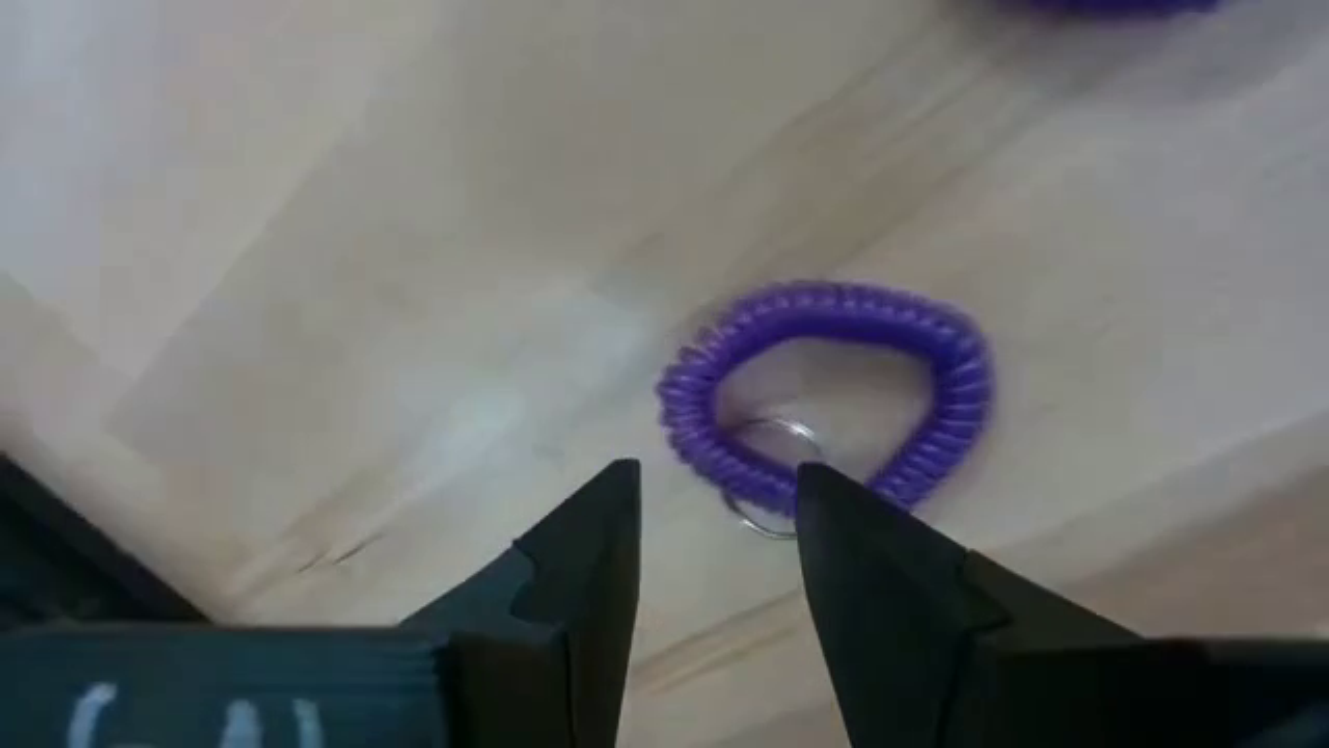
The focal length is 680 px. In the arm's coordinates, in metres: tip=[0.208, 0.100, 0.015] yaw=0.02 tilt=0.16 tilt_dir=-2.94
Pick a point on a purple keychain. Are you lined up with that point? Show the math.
Purple keychain: at (827, 412)
Where the gripper would land: (737, 461)
Offset right in the picture ≈ 0.015 m
Offset up in the picture ≈ 0.008 m
Picture right, in the arm's axes = (cos(yaw), sin(yaw)) = (cos(0.02), sin(0.02)) = (1.000, 0.020)
Picture up, in the arm's axes = (-sin(yaw), cos(yaw)) = (-0.020, 1.000)
Move = offset right * picture right + offset up * picture up = 0.015 * (1.000, 0.020) + 0.008 * (-0.020, 1.000) = (0.015, 0.008) m
New position = tip + move = (0.208, 0.100) + (0.015, 0.008) = (0.223, 0.108) m
Distance to move = sqrt(0.015^2 + 0.008^2) = 0.017 m
Lined up (within 0.02 m)? 0.017 < 0.02, so yes
